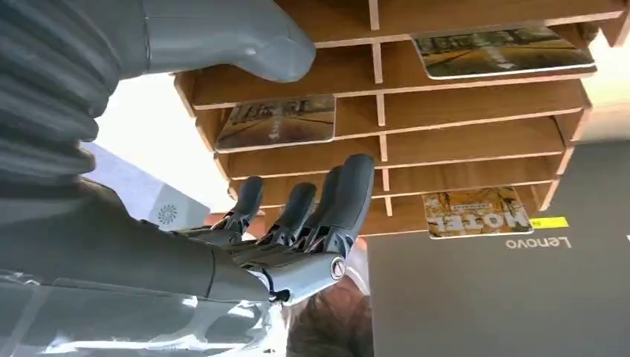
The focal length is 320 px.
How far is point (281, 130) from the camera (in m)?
0.147
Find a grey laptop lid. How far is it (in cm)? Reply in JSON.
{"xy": [505, 297], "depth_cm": 30.5}
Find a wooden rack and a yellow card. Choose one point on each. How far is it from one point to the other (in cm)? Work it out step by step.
Wooden rack: pixel (475, 142), depth ≈ 18.3 cm
Yellow card: pixel (476, 210), depth ≈ 18.7 cm
Difference in the image plane ≈ 4.0 cm
Depth difference = 18.7 - 18.3 = 0.4 cm
Total distance = √(difference in the image plane² + depth difference²) = √(4.0² + 0.4²) = 4.0 cm
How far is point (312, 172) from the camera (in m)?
0.198
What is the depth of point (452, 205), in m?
0.194
